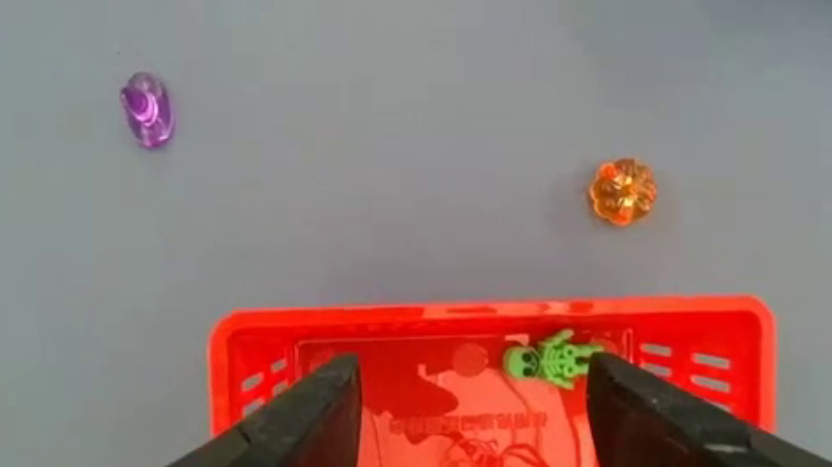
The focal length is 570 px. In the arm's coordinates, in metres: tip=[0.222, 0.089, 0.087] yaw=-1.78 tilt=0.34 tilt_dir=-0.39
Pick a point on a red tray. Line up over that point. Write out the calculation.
Red tray: pixel (480, 322)
Going straight down, the gripper lands at: (443, 334)
Error right in the picture ≈ 0.008 m
Error up in the picture ≈ 0.007 m
Picture right, in the arm's axes = (cos(yaw), sin(yaw)) = (cos(-1.78), sin(-1.78)) = (-0.208, -0.978)
Picture up, in the arm's axes = (-sin(yaw), cos(yaw)) = (0.978, -0.208)
Move = error right · picture right + error up · picture up = 0.008 · (-0.208, -0.978) + 0.007 · (0.978, -0.208) = (0.005, -0.009) m
Goal = tip + move = (0.222, 0.089) + (0.005, -0.009) = (0.227, 0.080) m
Length of the move = √(0.005² + (-0.009)²) = 0.010 m
Lined up before the move (within 0.02 m)? 0.010 < 0.02, so yes
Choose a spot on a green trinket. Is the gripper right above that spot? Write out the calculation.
Green trinket: pixel (550, 360)
Going straight down, the gripper lands at: (443, 334)
Error right in the picture ≈ 0.037 m
Error up in the picture ≈ -0.010 m
Picture right, in the arm's axes = (cos(yaw), sin(yaw)) = (cos(-1.78), sin(-1.78)) = (-0.208, -0.978)
Picture up, in the arm's axes = (-sin(yaw), cos(yaw)) = (0.978, -0.208)
Move = error right · picture right + error up · picture up = 0.037 · (-0.208, -0.978) + (-0.010) · (0.978, -0.208) = (-0.017, -0.034) m
Goal = tip + move = (0.222, 0.089) + (-0.017, -0.034) = (0.205, 0.055) m
Length of the move = √((-0.017)² + (-0.034)²) = 0.038 m
Lined up (within 0.02 m)? 0.038 ≥ 0.02, so no
